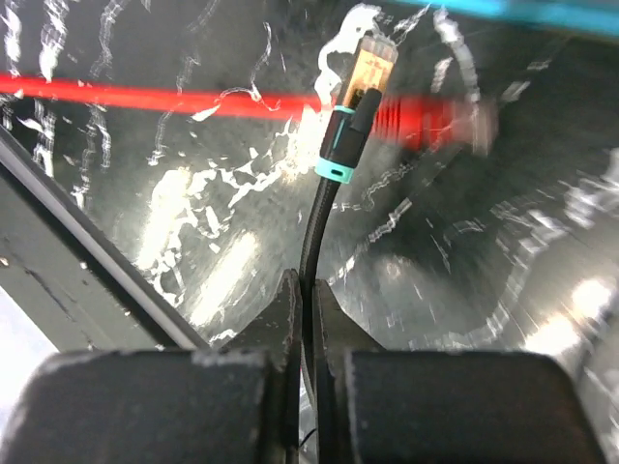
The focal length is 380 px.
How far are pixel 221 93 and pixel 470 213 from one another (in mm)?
121

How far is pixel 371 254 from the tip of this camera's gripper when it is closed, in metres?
0.035

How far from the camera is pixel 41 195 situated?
0.281 meters

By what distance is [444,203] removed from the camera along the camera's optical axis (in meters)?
0.145

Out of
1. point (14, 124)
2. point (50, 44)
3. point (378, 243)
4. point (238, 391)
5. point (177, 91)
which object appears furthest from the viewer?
point (14, 124)

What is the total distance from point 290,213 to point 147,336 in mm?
164

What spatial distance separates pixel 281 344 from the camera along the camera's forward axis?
3.21 inches

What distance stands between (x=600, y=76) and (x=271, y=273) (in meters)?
0.153

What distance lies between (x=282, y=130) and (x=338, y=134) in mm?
60

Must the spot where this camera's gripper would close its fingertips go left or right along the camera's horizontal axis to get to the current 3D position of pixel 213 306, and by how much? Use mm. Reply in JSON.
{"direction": "left", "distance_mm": 59}

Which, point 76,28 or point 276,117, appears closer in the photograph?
point 276,117

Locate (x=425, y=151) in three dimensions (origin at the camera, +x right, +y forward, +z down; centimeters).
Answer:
(4.2, 14.2, -3.2)

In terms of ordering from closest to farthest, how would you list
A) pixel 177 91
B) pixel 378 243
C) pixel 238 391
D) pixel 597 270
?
pixel 238 391 → pixel 597 270 → pixel 378 243 → pixel 177 91

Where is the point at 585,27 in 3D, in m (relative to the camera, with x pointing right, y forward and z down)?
(0.079, 0.109, -0.061)

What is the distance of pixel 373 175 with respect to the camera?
15.4 cm

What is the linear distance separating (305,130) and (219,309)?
12.3 cm

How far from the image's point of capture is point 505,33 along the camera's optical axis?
0.389 ft

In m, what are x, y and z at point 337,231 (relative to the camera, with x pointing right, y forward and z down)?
(0.011, 0.171, -0.002)

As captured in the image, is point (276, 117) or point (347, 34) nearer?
point (347, 34)

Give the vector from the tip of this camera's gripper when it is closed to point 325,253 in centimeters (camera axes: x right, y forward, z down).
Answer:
(0.7, 2.9, -1.1)

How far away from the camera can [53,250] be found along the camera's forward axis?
290 millimetres

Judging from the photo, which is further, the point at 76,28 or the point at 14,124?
the point at 14,124

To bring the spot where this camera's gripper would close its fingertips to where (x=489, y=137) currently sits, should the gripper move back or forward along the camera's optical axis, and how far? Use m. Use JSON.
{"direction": "back", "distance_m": 0.019}

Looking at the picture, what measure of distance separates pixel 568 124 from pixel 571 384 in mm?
114

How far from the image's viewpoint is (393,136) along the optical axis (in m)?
0.146

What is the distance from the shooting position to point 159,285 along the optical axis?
0.246m

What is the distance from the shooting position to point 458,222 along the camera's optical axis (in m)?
0.145
